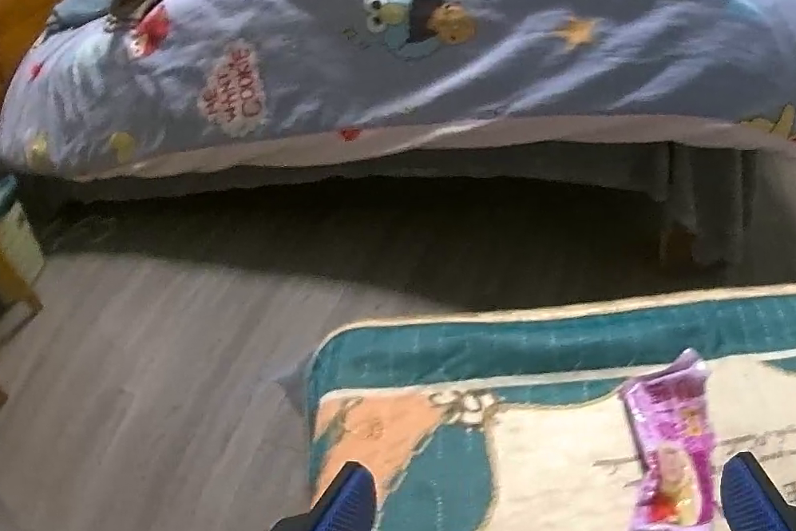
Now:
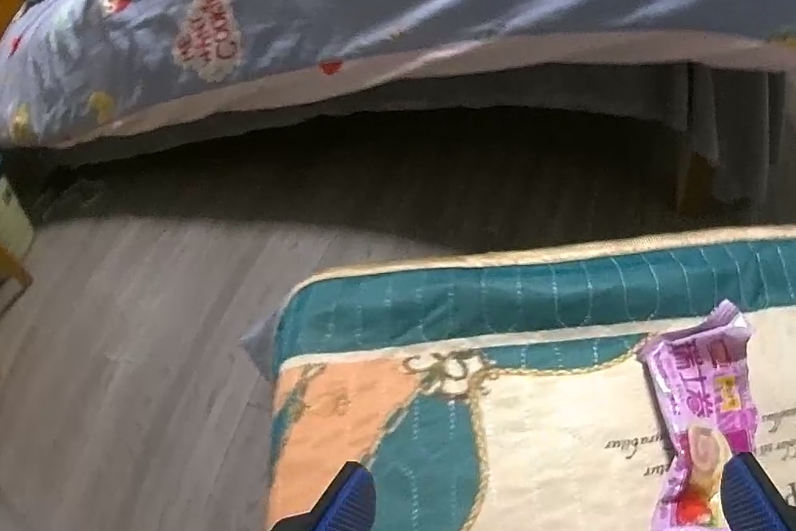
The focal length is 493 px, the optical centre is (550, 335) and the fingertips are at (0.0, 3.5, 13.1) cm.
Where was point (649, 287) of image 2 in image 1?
[629, 340]
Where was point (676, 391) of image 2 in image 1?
[649, 420]
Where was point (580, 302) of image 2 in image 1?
[572, 351]
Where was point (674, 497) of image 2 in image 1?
[647, 501]
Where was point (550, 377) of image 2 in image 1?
[549, 410]
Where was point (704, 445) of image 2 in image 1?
[672, 462]
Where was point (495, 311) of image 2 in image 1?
[504, 358]
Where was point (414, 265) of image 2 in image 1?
[435, 319]
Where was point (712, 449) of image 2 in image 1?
[678, 465]
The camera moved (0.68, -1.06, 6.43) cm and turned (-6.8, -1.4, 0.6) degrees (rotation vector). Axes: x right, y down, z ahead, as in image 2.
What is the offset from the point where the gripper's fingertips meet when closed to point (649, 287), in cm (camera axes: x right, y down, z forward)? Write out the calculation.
Same point in image 1: (629, 340)
Lens distortion: small
With the camera's turn undone = (629, 340) rotated by (6.8, 1.4, -0.6) degrees = (642, 280)
Shift in x = 642 - 649 = -7 px, too small to triangulate
Depth ≈ 27.7 cm
Right of the camera = (x - centre x) · depth / focal length = (649 - 550) · 27.7 / 493 = 5.6 cm
Down from the camera = (y - centre y) · depth / focal length = (287 - 335) · 27.7 / 493 = -2.7 cm
Offset = (right, down, depth) - fingertips = (5.6, -2.7, 27.7) - (0.0, 3.5, 13.1) = (5.6, -6.2, 14.6) cm
Between the fingers? no
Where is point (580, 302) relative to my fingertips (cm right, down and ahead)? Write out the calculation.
Same point in image 1: (572, 351)
Lens distortion: too large to triangulate
Depth ≈ 27.2 cm
Right of the camera = (x - centre x) · depth / focal length = (580 - 550) · 27.2 / 493 = 1.7 cm
Down from the camera = (y - centre y) · depth / focal length = (302 - 335) · 27.2 / 493 = -1.8 cm
Offset = (right, down, depth) - fingertips = (1.7, -1.8, 27.2) - (0.0, 3.5, 13.1) = (1.7, -5.3, 14.1) cm
Between the fingers? no
